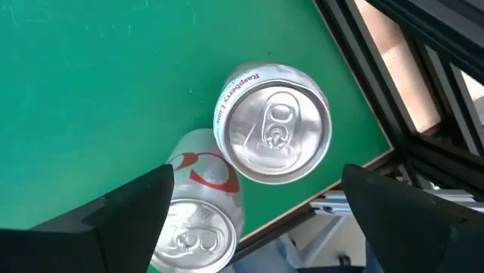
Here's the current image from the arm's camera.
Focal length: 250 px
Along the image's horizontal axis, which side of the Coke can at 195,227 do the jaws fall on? right
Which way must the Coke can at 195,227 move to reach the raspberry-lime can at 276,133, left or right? right
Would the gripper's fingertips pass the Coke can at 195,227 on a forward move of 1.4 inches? yes
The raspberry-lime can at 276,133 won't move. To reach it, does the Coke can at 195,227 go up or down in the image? up
